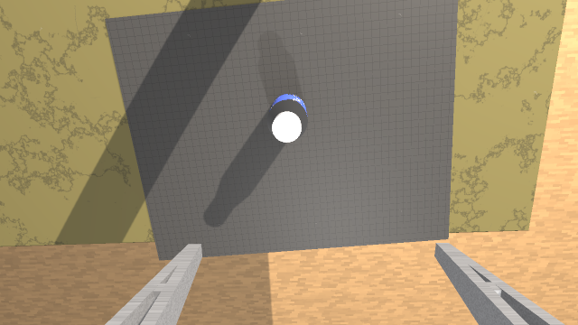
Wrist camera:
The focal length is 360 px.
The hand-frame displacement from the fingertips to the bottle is 1cm to the left, 1cm up and 25cm forward.
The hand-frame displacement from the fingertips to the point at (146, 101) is 20cm to the left, 1cm up and 37cm forward.
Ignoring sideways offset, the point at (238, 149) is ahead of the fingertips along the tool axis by 37cm.
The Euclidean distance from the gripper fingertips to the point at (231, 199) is 41cm.
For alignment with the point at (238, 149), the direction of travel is left.
